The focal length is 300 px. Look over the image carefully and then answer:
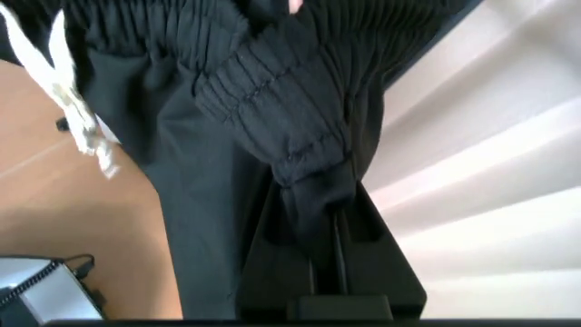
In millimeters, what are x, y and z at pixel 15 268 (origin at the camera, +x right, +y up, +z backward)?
(-681, -263, -727)

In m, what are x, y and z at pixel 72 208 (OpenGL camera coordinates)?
(-0.766, -0.158, -1.031)

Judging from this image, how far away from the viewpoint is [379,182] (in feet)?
2.860

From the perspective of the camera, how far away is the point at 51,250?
96.2 centimetres

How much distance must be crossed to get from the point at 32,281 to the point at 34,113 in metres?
0.693

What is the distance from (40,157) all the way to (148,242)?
499 mm

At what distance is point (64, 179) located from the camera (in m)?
1.058

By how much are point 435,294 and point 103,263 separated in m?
1.163

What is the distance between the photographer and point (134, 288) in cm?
100.7

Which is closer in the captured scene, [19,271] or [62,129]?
[19,271]

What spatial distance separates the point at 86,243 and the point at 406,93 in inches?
44.01

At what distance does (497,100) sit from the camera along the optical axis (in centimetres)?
54.3

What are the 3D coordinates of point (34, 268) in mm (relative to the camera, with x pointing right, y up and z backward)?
(-643, -267, -737)

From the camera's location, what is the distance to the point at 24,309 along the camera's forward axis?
709mm

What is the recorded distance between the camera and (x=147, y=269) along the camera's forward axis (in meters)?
1.047

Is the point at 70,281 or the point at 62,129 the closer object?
the point at 70,281

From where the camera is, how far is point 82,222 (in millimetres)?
1026

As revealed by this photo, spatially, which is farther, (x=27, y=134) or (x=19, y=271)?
(x=27, y=134)

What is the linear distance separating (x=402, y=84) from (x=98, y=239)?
1095 mm

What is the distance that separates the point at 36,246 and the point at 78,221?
5.23 inches

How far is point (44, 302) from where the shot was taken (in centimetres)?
72.2
